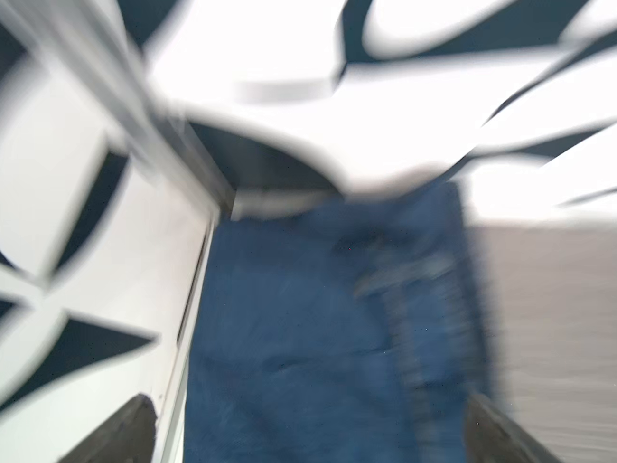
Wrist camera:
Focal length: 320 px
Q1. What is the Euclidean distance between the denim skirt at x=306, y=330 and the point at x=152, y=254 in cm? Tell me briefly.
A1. I get 17.0 centimeters.

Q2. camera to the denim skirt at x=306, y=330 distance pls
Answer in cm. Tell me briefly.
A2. It's about 22.6 centimeters away.

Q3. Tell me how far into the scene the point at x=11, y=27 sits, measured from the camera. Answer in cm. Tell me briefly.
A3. Roughly 17.9 centimeters from the viewpoint.

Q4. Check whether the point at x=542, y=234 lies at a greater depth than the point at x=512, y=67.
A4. Yes

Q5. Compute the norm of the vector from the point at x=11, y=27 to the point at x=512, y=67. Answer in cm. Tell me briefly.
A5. approx 29.8 centimeters

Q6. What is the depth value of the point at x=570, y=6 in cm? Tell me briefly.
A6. Depth: 17.1 centimeters.

